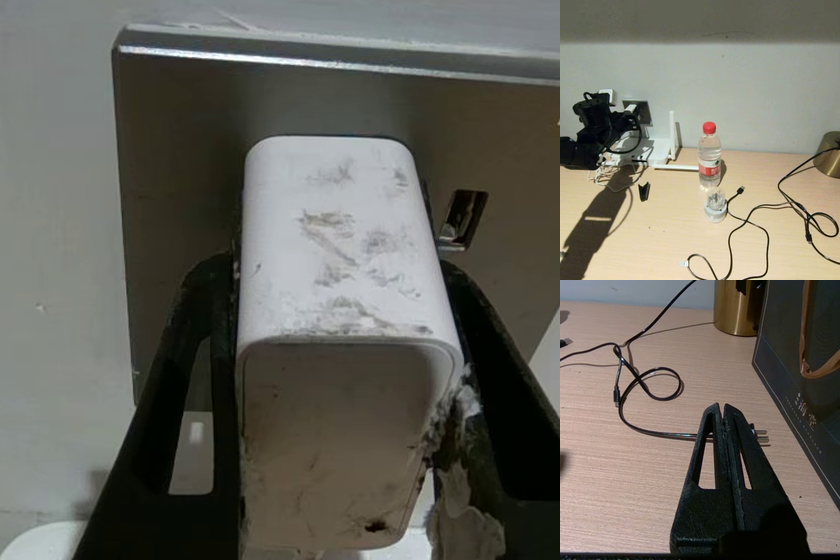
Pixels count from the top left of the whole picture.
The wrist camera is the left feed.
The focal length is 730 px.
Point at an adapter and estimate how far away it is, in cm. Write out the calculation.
Location: (345, 344)
Edges: (236, 354), (460, 341)
Span in the image = √((460 - 236)² + (354 - 341)²) = 224 px
True span ≈ 2.8 cm
Distance from the camera = focal length × true span / span in the image = 730 × 2.8 / 224 = 9.1 cm
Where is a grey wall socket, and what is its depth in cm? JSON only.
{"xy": [532, 178], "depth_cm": 12.5}
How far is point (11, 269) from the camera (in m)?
0.151
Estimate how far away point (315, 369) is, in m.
0.093
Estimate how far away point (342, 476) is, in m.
0.109
